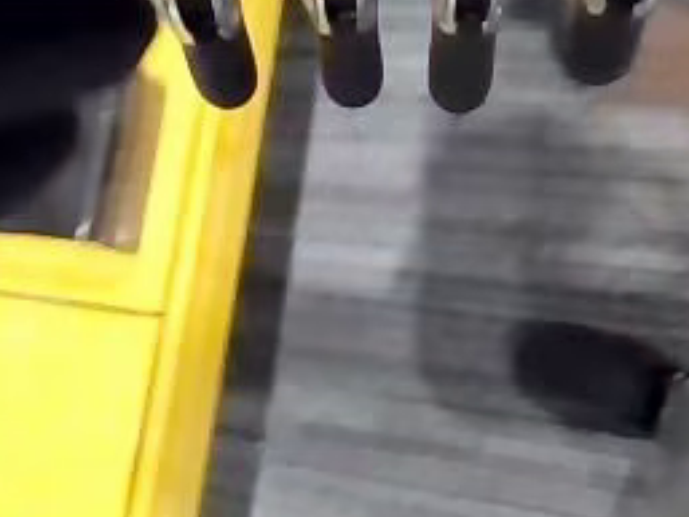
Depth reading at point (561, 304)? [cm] ~59.7 centimeters
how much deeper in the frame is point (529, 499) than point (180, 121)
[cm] ~13.7 centimeters
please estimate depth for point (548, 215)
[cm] ~60.5 centimeters
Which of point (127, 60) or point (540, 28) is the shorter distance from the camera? point (127, 60)
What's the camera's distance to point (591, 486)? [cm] ~57.8 centimeters
